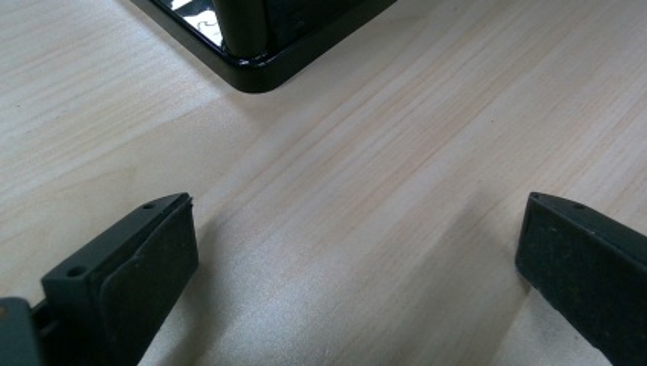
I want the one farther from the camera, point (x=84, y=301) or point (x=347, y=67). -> point (x=347, y=67)
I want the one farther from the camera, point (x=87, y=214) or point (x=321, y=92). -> point (x=321, y=92)
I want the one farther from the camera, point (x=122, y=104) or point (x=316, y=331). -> point (x=122, y=104)
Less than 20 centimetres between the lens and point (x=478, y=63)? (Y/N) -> Y
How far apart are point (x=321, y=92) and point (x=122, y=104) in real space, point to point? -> 7.3 centimetres
